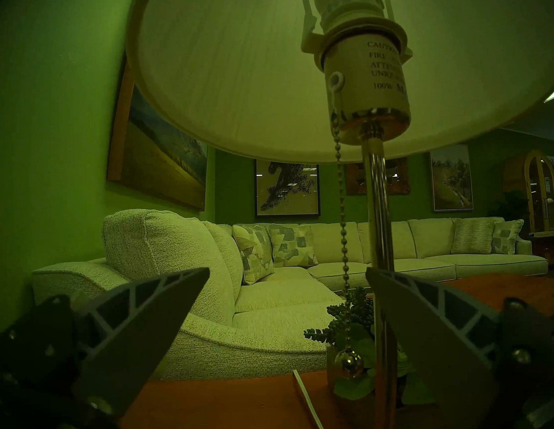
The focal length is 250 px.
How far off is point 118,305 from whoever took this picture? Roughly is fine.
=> 8 cm
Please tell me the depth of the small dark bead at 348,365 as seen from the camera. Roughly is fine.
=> 11 cm
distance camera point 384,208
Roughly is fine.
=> 13 cm
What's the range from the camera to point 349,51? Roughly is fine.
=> 12 cm
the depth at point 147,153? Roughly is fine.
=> 98 cm
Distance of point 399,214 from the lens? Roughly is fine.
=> 295 cm
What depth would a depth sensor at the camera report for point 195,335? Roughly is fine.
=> 46 cm
